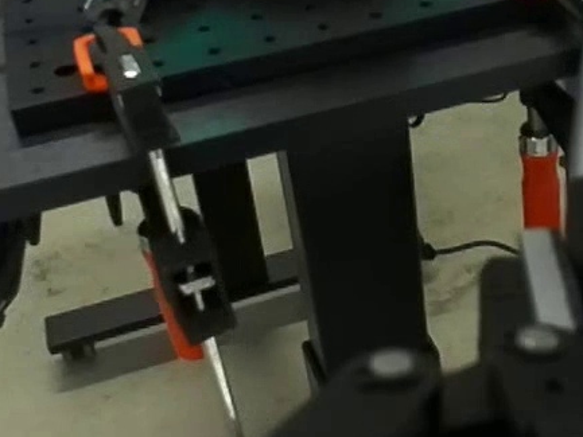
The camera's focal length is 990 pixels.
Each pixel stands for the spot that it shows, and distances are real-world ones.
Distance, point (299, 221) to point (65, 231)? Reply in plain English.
134.7 centimetres

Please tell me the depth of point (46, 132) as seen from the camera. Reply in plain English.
43.1 centimetres, roughly.

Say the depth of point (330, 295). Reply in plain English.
I'd say 59.1 centimetres.

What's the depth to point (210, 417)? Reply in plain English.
That's 144.0 centimetres.

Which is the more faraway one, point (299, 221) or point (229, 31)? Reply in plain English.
point (299, 221)

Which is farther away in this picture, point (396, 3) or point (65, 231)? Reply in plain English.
Probably point (65, 231).

